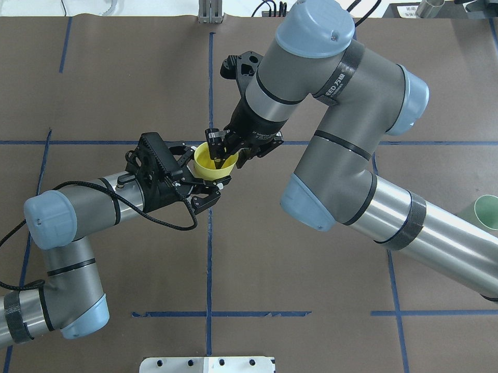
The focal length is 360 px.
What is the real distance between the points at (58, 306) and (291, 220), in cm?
50.7
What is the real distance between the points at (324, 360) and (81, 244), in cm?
52.5
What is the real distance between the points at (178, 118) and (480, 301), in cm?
79.5
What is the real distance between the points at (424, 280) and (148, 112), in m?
0.755
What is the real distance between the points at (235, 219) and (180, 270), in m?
0.165
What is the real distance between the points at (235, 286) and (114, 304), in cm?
25.7
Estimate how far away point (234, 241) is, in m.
0.817
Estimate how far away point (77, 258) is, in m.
0.569
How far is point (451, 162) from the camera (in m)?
0.889
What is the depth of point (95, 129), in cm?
90.5
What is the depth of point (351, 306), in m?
0.766
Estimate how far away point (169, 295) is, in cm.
76.8
